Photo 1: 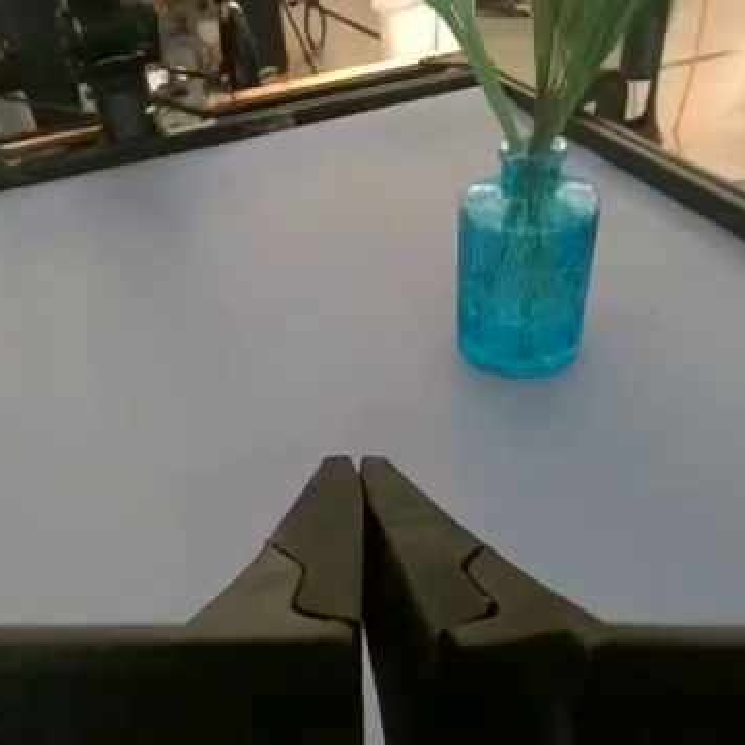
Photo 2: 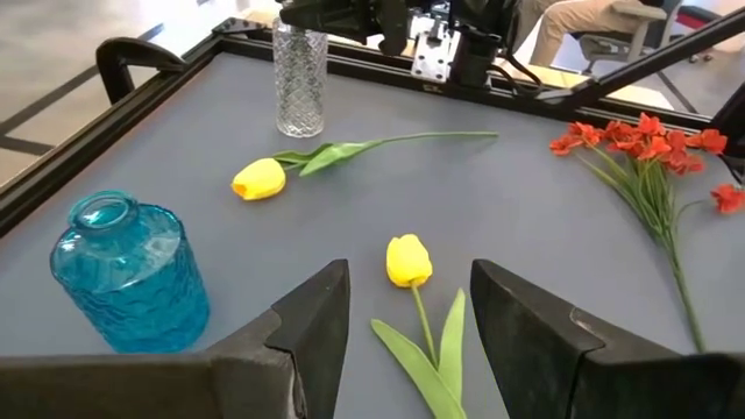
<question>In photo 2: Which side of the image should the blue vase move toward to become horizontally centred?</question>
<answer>right</answer>
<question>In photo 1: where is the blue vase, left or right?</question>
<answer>right</answer>
